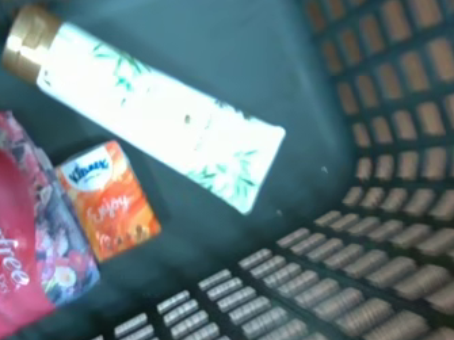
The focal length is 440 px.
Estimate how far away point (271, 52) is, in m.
0.366
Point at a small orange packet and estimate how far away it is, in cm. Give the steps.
Location: (96, 174)
Endpoints: (86, 152), (130, 247)
Size in pixels = sqrt((130 - 86)^2 + (247 - 152)^2) = 105 px
True size: about 7.5 cm
Depth = focal length * true size / size in pixels = 440 * 7.5 / 105 = 31.4 cm
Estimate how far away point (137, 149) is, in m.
0.348
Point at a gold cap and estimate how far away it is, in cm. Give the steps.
Location: (37, 25)
Endpoints: (10, 33), (47, 49)
Size in pixels = sqrt((47 - 10)^2 + (49 - 33)^2) = 40 px
True size: about 2.5 cm
Depth = focal length * true size / size in pixels = 440 * 2.5 / 40 = 27.5 cm
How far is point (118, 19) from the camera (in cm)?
33.7
